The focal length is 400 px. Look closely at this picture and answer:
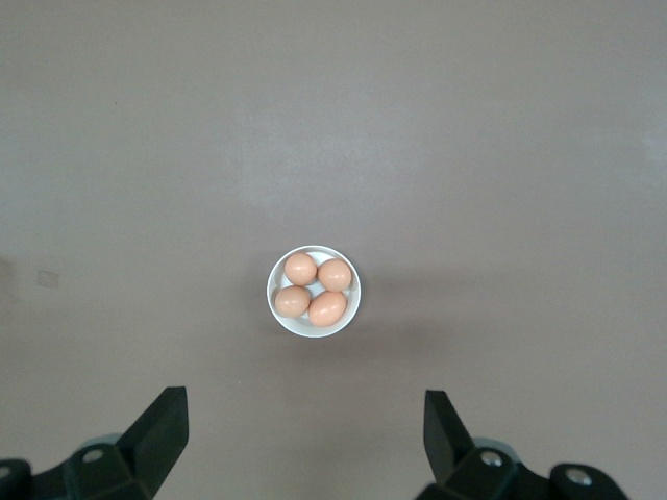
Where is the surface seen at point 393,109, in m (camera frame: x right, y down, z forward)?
(0.076, -0.188, 0.534)

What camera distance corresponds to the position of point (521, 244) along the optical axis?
1.818 feet

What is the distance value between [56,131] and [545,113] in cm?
65.6

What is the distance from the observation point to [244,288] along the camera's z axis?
1.837 feet

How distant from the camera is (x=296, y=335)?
568mm

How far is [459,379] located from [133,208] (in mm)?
513

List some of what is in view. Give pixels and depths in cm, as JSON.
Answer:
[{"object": "bowl", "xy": [297, 327], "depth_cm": 53.0}]

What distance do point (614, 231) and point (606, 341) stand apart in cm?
15.6

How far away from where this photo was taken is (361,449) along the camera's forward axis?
58.7 centimetres

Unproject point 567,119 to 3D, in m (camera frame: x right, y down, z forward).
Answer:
(0.310, -0.178, 0.536)

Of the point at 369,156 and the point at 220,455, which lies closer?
the point at 369,156

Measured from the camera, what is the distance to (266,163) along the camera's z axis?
1.776 feet

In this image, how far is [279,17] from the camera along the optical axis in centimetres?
52.1

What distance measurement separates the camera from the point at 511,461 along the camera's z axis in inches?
4.07

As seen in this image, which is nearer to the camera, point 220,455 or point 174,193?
point 174,193

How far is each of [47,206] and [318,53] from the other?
42.3 centimetres

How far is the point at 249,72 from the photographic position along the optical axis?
52.8 centimetres
